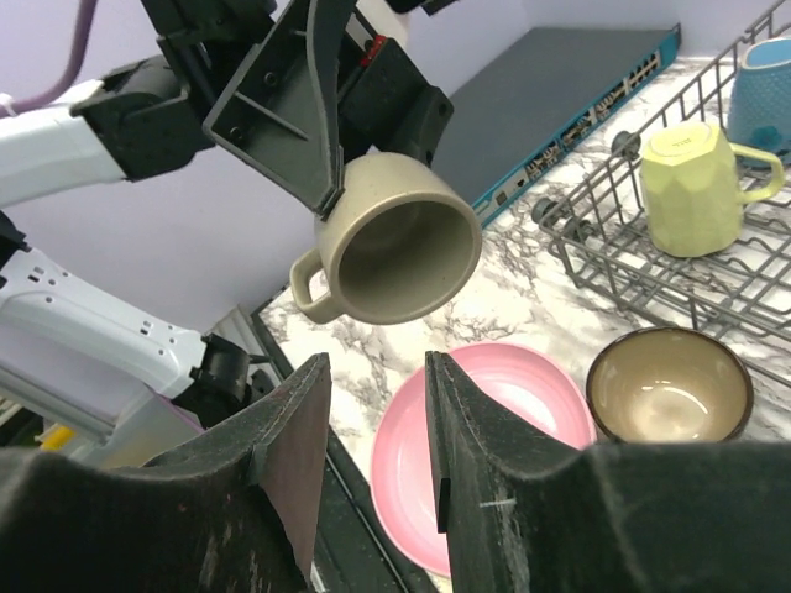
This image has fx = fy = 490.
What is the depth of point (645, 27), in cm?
72.4
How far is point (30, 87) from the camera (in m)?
0.59
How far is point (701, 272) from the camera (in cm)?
47.2
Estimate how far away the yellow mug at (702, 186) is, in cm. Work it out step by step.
Real size ≈ 11.5 cm
Opposite edges: (669, 253), (727, 140)
Size in pixels = √((727 - 669)² + (253 - 140)²) = 127 px
Depth = focal length × real size / size in pixels = 490 × 11.5 / 127 = 44.4 cm
